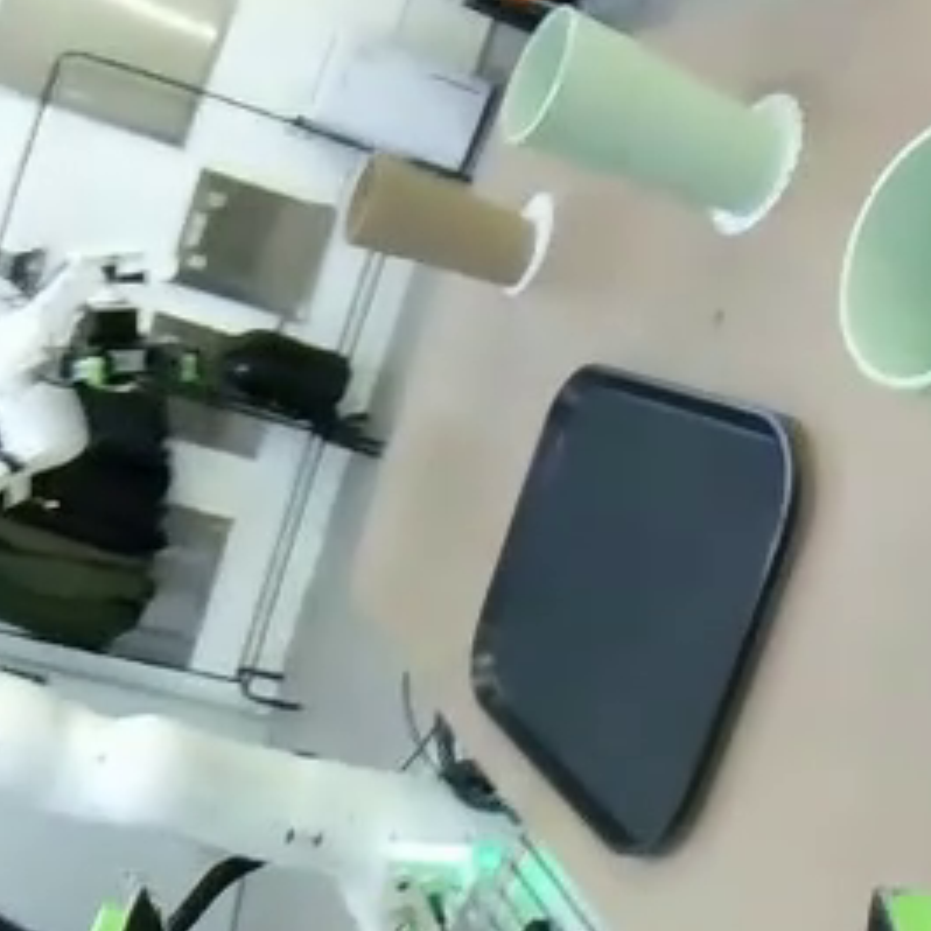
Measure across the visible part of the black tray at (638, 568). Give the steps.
Physical size ≈ 26.1 cm
Edge pixels: (564, 795), (698, 393)
Size in pixels = √((698 − 564)² + (795 − 393)²) = 424 px
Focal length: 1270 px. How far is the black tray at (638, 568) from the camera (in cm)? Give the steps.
Depth = focal length × physical size ÷ size in pixels = 1270 × 26.1 ÷ 424 = 78.2 cm
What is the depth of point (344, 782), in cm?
118.9
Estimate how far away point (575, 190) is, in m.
1.024
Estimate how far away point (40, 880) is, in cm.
463.3
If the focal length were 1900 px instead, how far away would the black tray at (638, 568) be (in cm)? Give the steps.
Depth = focal length × physical size ÷ size in pixels = 1900 × 26.1 ÷ 424 = 117.0 cm
